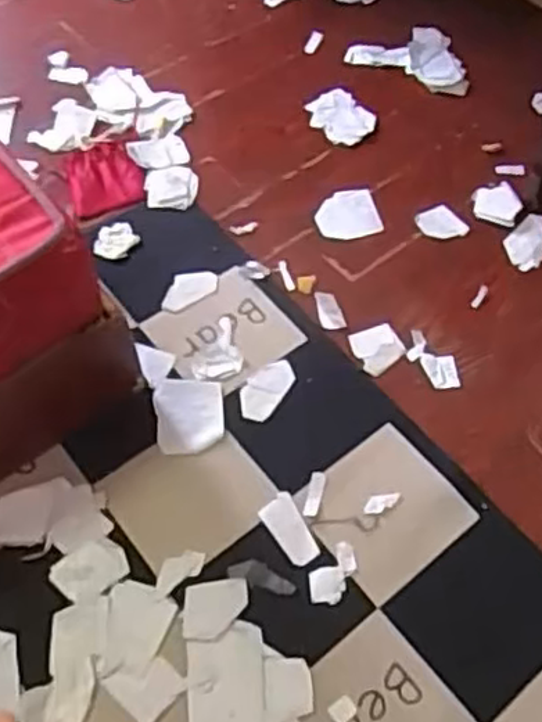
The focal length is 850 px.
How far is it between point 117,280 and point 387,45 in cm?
85.2

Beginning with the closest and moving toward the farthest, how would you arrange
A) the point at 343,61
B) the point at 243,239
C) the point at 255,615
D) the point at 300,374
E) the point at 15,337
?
the point at 15,337, the point at 255,615, the point at 300,374, the point at 243,239, the point at 343,61

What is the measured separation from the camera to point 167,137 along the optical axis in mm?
1731

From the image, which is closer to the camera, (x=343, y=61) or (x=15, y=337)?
(x=15, y=337)

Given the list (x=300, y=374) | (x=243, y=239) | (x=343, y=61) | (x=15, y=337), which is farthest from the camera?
(x=343, y=61)

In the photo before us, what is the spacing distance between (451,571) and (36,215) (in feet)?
2.56

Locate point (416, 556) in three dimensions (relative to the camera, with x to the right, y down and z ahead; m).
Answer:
(0.223, 0.291, 1.296)

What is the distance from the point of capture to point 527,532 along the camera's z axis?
129.9cm

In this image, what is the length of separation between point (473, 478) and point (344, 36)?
1.12 meters

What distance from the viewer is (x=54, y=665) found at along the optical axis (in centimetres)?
123.3

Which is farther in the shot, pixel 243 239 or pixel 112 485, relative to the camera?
pixel 243 239

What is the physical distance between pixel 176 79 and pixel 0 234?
851mm

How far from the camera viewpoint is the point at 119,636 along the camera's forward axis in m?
1.25

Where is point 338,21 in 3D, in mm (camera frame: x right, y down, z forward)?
(163, -812, 1962)

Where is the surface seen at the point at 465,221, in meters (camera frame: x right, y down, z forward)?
(0.383, -0.277, 1.627)

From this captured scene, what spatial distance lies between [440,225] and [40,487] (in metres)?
0.85

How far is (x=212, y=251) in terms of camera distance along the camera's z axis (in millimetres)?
1608

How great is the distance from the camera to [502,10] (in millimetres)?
1944

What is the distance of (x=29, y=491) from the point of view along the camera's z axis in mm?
1370

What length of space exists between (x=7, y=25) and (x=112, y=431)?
43.05 inches

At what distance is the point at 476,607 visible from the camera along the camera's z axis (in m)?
1.25

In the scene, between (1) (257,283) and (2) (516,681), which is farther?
(1) (257,283)

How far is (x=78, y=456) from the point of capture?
1416 mm
